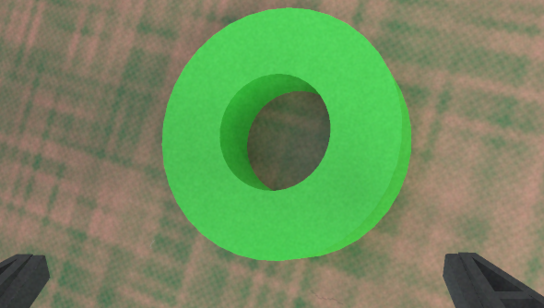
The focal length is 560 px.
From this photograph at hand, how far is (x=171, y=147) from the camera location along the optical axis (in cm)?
16.1

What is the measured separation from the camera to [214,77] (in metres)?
0.159

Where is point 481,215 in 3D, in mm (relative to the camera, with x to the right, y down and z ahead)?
(56, 16, 146)

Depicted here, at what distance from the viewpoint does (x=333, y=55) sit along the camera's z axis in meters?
0.147

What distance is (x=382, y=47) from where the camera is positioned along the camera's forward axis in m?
0.162

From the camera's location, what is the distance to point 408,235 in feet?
0.499

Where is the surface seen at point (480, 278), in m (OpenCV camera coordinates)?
(0.035, 0.021, 0.090)

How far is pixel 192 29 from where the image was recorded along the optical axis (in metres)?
0.187

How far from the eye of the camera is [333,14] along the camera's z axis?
0.169m

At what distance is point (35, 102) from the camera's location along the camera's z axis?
207 mm

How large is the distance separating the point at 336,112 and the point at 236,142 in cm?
3.6

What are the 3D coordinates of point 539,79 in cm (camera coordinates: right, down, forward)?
(7.1, -2.0, 14.6)

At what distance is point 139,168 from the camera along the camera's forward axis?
0.612 ft

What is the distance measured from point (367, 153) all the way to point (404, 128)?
12 millimetres
